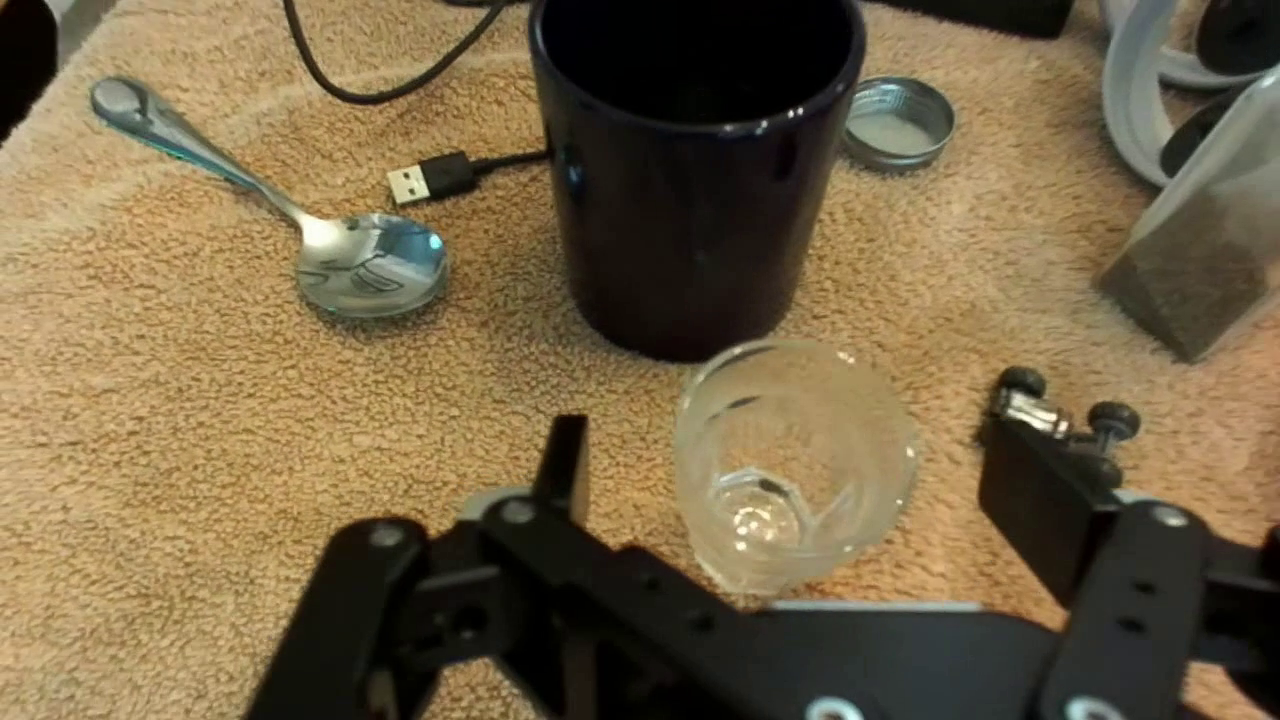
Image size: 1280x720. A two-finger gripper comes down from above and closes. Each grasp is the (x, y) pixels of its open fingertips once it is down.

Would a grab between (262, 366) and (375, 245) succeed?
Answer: No

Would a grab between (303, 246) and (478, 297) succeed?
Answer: No

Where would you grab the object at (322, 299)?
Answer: [[315, 332], [417, 215]]

